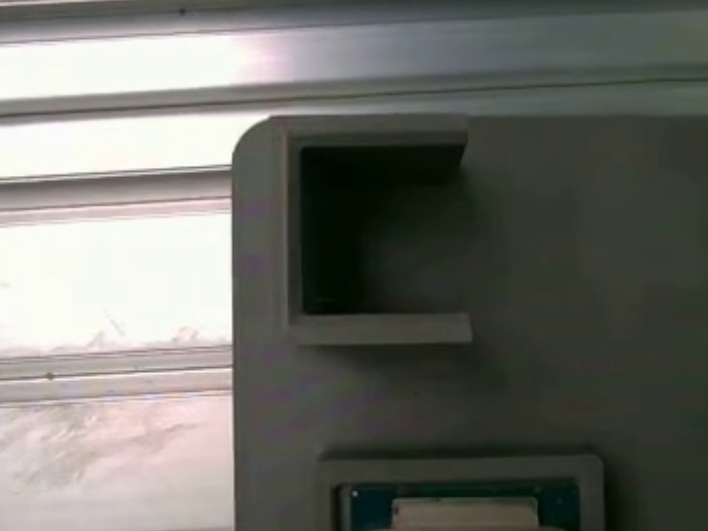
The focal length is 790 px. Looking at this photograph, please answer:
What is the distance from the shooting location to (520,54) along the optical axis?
0.176 m

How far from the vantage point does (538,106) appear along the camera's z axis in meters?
0.175

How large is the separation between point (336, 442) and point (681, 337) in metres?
0.077

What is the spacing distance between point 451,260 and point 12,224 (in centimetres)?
9.7

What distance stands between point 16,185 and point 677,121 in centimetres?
14.7

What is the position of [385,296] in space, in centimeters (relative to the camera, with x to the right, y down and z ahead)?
(0.7, 0.7, 16.8)

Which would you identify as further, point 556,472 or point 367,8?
point 367,8

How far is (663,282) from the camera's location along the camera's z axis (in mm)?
164

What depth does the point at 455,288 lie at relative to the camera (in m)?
0.167

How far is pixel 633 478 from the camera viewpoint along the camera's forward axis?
0.162 meters

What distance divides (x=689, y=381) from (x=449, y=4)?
0.099 meters

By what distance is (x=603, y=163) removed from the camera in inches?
6.57

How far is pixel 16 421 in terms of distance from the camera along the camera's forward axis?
0.178 meters

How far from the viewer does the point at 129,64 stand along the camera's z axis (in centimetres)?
18.1

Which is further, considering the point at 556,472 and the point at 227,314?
the point at 227,314

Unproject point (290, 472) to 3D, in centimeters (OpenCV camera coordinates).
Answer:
(-1.3, 4.4, 16.6)

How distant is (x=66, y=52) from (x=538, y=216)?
0.111 meters

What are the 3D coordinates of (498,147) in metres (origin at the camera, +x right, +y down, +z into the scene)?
(0.031, -0.025, 0.169)

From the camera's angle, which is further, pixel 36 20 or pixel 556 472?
pixel 36 20

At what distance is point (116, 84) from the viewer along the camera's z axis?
0.181m

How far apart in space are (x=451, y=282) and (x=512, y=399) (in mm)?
28
